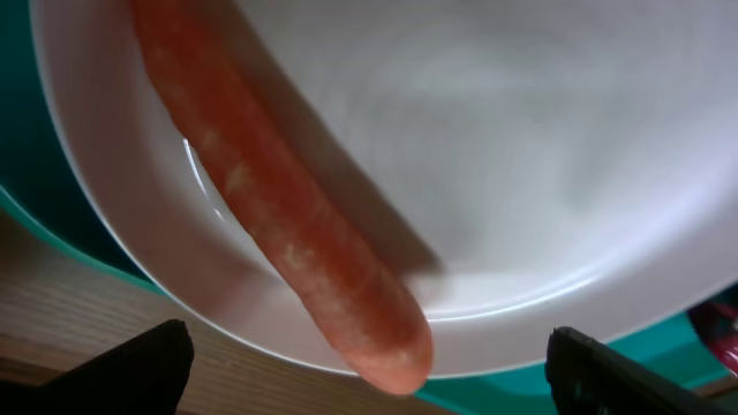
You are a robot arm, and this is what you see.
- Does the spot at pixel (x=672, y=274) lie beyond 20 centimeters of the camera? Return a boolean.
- false
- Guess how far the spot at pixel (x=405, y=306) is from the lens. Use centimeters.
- The depth is 11.6 centimeters.
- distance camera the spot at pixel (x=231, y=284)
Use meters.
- 0.116 meters.
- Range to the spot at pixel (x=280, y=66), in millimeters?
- Roughly 89 millimeters.
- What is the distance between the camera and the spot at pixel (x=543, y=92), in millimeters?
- Estimated at 95 millimeters.
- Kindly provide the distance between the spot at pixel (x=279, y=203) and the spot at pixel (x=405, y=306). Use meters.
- approx 0.051 meters
